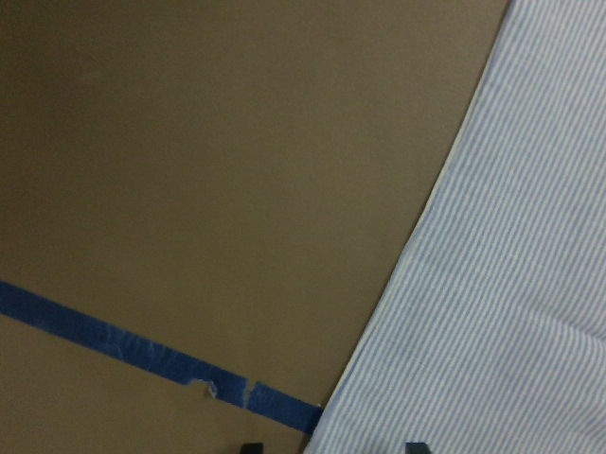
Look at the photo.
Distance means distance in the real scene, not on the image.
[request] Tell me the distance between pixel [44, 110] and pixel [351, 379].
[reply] Roughly 13.8 cm.
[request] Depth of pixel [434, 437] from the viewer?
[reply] Roughly 16.1 cm.
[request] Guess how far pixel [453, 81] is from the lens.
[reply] Roughly 16.0 cm.
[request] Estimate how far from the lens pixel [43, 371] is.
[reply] Roughly 14.4 cm.
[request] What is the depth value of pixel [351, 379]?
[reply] Roughly 15.8 cm.
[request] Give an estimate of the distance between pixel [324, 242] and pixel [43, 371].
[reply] Roughly 10.3 cm.
